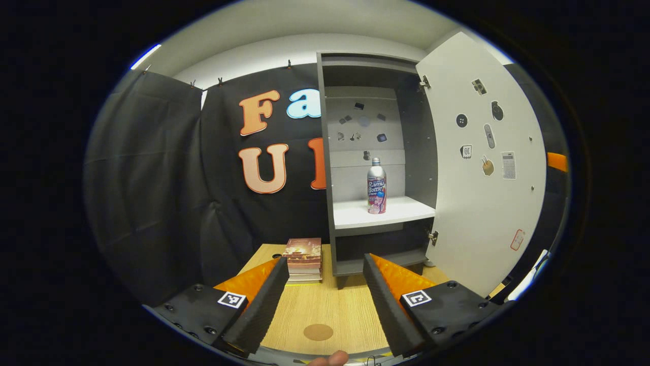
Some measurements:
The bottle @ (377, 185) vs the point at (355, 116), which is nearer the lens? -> The bottle @ (377, 185) is nearer the lens.
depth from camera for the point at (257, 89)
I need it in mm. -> 891 mm from the camera.
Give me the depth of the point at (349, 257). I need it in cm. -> Somewhere near 57.4 cm.
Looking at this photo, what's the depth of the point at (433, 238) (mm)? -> Depth: 452 mm.
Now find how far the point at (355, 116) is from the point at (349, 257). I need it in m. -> 0.735 m or so.
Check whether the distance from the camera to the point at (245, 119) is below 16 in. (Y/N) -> N
